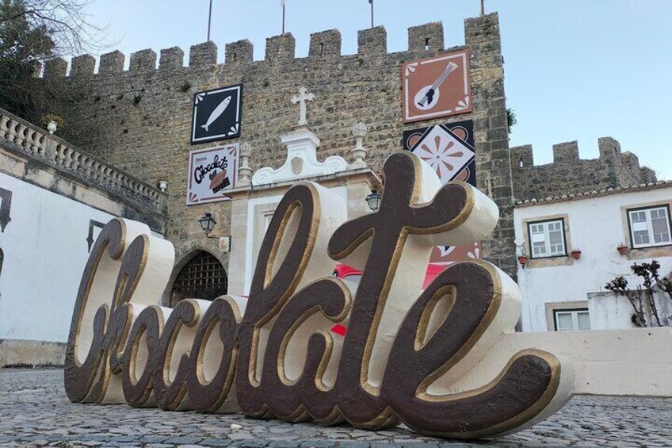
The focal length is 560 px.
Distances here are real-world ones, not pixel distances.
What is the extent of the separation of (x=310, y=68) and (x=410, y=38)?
2.79 m

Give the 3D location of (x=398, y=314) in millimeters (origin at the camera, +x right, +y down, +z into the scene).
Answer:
(397, 576, 3578)

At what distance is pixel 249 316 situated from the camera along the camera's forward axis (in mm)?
4270

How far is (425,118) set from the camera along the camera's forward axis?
1357 cm

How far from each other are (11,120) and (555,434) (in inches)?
478

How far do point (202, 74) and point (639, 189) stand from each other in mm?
11825

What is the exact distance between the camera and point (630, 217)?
12.4m

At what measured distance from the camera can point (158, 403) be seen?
4625 millimetres

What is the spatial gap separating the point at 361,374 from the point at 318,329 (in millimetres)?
608

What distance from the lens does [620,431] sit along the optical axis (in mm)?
4086

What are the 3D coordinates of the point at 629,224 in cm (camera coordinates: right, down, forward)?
(645, 2, 1233)

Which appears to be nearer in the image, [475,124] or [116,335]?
[116,335]

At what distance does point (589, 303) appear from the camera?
1109 centimetres

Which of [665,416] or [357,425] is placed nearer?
[357,425]

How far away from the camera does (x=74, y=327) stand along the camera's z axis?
5.48 metres

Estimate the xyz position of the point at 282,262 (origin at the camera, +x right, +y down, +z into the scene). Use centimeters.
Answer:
(-40, 29, 425)

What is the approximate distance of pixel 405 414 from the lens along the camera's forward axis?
3.25 metres

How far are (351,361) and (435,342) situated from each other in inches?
25.7

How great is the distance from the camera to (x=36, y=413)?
4.32m

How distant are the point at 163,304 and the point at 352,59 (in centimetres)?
826

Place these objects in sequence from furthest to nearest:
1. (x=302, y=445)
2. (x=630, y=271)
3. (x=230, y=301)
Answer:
1. (x=630, y=271)
2. (x=230, y=301)
3. (x=302, y=445)

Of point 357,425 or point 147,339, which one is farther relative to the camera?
point 147,339

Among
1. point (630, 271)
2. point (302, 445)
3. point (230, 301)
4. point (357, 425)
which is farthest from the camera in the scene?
point (630, 271)
